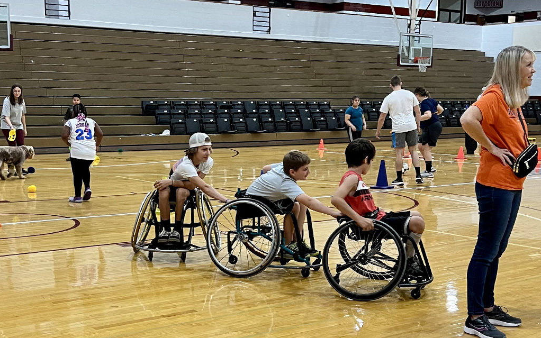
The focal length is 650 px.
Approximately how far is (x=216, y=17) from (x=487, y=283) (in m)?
18.7

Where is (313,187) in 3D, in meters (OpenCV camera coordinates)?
(0.66, 0.28, 9.99)

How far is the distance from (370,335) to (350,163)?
1.27m

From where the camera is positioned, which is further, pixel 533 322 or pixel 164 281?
pixel 164 281

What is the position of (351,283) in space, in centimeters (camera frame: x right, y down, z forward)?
(59, 83, 474)

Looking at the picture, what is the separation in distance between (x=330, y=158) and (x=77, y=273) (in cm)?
1035

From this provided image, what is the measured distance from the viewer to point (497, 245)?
3.65m

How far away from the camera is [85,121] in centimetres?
830

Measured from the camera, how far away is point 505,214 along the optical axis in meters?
3.59

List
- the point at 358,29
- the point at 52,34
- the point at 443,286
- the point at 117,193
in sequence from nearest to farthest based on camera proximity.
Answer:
the point at 443,286, the point at 117,193, the point at 52,34, the point at 358,29

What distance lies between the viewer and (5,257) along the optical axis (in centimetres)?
549

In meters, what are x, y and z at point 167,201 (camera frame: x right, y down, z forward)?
(-0.85, 0.27, 5.38)

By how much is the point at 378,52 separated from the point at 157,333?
21370 mm

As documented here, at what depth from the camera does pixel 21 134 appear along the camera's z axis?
37.7ft

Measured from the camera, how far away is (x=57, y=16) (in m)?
19.1

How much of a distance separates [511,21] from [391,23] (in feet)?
19.0

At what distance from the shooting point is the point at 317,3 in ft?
87.8

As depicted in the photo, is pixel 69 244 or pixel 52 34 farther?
pixel 52 34

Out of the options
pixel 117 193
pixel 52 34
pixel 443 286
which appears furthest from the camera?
pixel 52 34

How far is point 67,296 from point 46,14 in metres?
16.3

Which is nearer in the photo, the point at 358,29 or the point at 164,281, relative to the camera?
the point at 164,281

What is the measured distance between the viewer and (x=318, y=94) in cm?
2169

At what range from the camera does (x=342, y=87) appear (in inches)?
879
